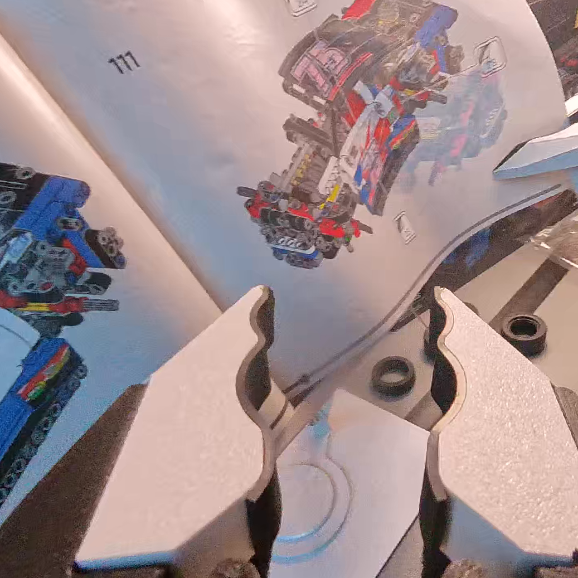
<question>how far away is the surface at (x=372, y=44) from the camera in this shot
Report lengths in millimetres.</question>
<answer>I'd estimate 252 mm.</answer>
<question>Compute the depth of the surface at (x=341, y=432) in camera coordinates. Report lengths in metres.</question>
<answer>0.393 m.</answer>
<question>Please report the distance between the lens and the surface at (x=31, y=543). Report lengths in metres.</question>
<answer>0.066 m from the camera.</answer>
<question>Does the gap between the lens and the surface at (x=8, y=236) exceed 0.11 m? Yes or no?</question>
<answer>Yes.</answer>
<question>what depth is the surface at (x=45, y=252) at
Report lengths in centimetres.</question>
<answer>15.8 cm.</answer>
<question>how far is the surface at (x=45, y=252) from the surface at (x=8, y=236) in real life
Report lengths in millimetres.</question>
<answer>Roughly 10 mm.</answer>
